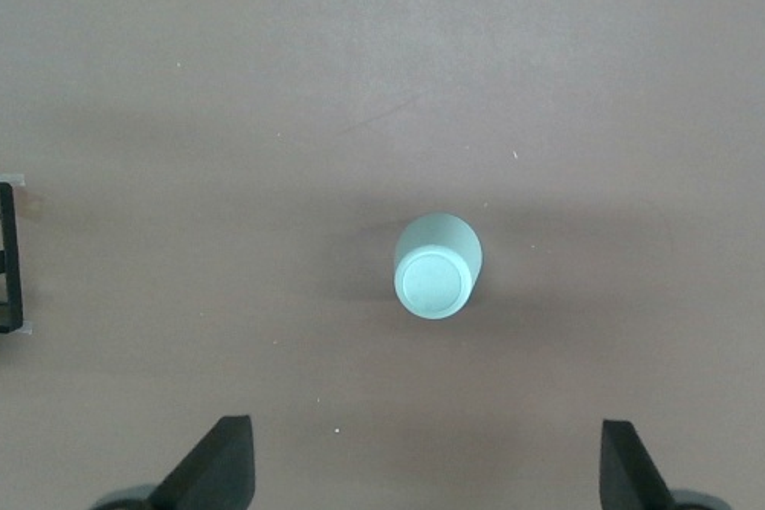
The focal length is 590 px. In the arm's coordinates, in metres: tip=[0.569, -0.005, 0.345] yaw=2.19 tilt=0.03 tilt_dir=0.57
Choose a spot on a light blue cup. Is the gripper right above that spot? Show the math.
Light blue cup: pixel (440, 251)
Spot straight below the gripper: (454, 244)
Gap right in the picture ≈ -0.010 m
Gap up in the picture ≈ -0.002 m
Picture right, in the arm's axes = (cos(yaw), sin(yaw)) = (cos(2.19), sin(2.19)) = (-0.580, 0.814)
Picture up, in the arm's axes = (-sin(yaw), cos(yaw)) = (-0.814, -0.580)
Move = gap right · picture right + gap up · picture up = -0.010 · (-0.580, 0.814) + (-0.002) · (-0.814, -0.580) = (0.007, -0.007) m
Target = tip + move = (0.569, -0.005) + (0.007, -0.007) = (0.576, -0.012) m
Length of the move = √(0.007² + (-0.007)²) = 0.010 m
Lined up (within 0.02 m)? 0.010 < 0.02, so yes
